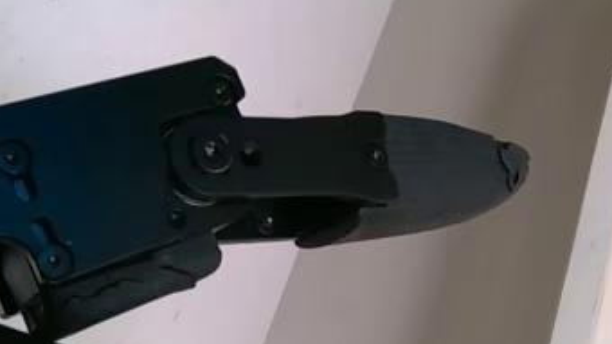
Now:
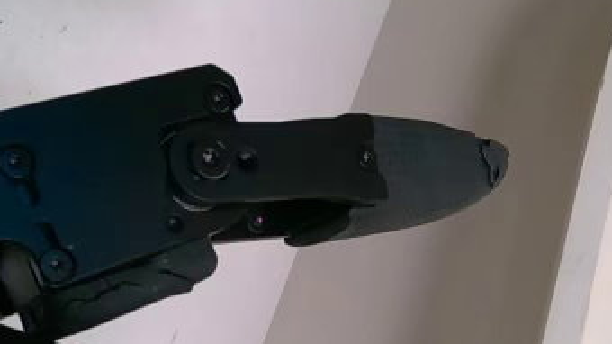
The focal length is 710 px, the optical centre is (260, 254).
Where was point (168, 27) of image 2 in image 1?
[168, 3]
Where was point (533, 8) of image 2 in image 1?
out of view
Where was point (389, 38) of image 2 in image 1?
[399, 26]
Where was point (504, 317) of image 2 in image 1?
[515, 306]
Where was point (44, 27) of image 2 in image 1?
out of view
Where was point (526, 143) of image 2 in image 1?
[538, 129]
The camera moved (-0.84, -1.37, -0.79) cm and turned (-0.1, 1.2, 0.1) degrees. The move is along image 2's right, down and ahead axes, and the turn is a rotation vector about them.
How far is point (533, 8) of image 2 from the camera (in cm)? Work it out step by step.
Same point in image 1: out of view, so can't triangulate
Depth by eye ≈ 82.0 cm
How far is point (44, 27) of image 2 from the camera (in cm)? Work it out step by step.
Same point in image 1: out of view, so can't triangulate
Depth by eye ≈ 33.0 cm
